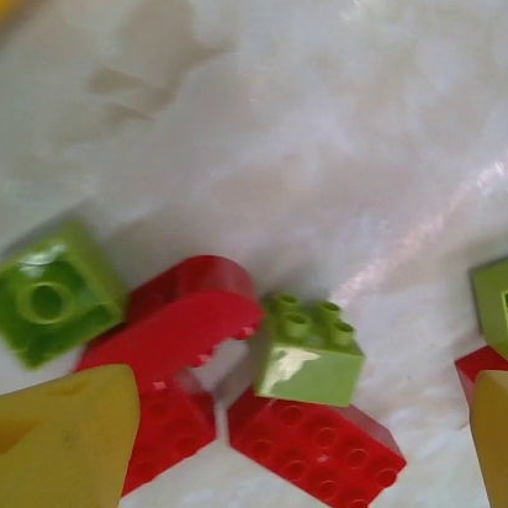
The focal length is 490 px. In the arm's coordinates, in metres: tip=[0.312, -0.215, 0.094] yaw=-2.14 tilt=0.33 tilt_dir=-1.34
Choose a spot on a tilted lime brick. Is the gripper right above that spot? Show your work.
Tilted lime brick: pixel (307, 348)
Going straight down, the gripper lands at: (257, 276)
Gap right in the image: about 0.013 m
Gap up in the image: about -0.018 m
Image right, in the arm's axes = (cos(yaw), sin(yaw)) = (cos(-2.14), sin(-2.14)) = (-0.539, -0.842)
Image up, in the arm's axes = (-sin(yaw), cos(yaw)) = (0.842, -0.539)
Move = gap right * image right + gap up * image up = 0.013 * (-0.539, -0.842) + (-0.018) * (0.842, -0.539) = (-0.022, -0.001) m
Target = tip + move = (0.312, -0.215) + (-0.022, -0.001) = (0.290, -0.216) m
Distance to move = sqrt((-0.022)^2 + (-0.001)^2) = 0.022 m
Lined up (within 0.02 m)? 0.022 >= 0.02, so no
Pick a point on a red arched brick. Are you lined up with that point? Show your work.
Red arched brick: pixel (180, 313)
Going straight down, the gripper lands at: (257, 276)
Gap right in the image: about -0.024 m
Gap up in the image: about -0.003 m
Image right, in the arm's axes = (cos(yaw), sin(yaw)) = (cos(-2.14), sin(-2.14)) = (-0.539, -0.842)
Image up, in the arm's axes = (-sin(yaw), cos(yaw)) = (0.842, -0.539)
Move = gap right * image right + gap up * image up = -0.024 * (-0.539, -0.842) + (-0.003) * (0.842, -0.539) = (0.010, 0.022) m
Target = tip + move = (0.312, -0.215) + (0.010, 0.022) = (0.322, -0.193) m
Distance to move = sqrt(0.010^2 + 0.022^2) = 0.024 m
Lined up (within 0.02 m)? 0.024 >= 0.02, so no
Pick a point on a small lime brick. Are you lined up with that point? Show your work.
Small lime brick: pixel (42, 292)
Going straight down, the gripper lands at: (257, 276)
Gap right in the image: about -0.064 m
Gap up in the image: about 0.001 m
Image right, in the arm's axes = (cos(yaw), sin(yaw)) = (cos(-2.14), sin(-2.14)) = (-0.539, -0.842)
Image up, in the arm's axes = (-sin(yaw), cos(yaw)) = (0.842, -0.539)
Move = gap right * image right + gap up * image up = -0.064 * (-0.539, -0.842) + 0.001 * (0.842, -0.539) = (0.035, 0.053) m
Target = tip + move = (0.312, -0.215) + (0.035, 0.053) = (0.347, -0.162) m
Distance to move = sqrt(0.035^2 + 0.053^2) = 0.064 m
Lined up (within 0.02 m)? 0.064 >= 0.02, so no
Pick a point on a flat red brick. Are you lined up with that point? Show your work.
Flat red brick: pixel (316, 444)
Going straight down, the gripper lands at: (257, 276)
Gap right in the image: about 0.019 m
Gap up in the image: about -0.061 m
Image right, in the arm's axes = (cos(yaw), sin(yaw)) = (cos(-2.14), sin(-2.14)) = (-0.539, -0.842)
Image up, in the arm's axes = (-sin(yaw), cos(yaw)) = (0.842, -0.539)
Move = gap right * image right + gap up * image up = 0.019 * (-0.539, -0.842) + (-0.061) * (0.842, -0.539) = (-0.062, 0.017) m
Target = tip + move = (0.312, -0.215) + (-0.062, 0.017) = (0.250, -0.198) m
Distance to move = sqrt((-0.062)^2 + 0.017^2) = 0.064 m
Lined up (within 0.02 m)? 0.064 >= 0.02, so no
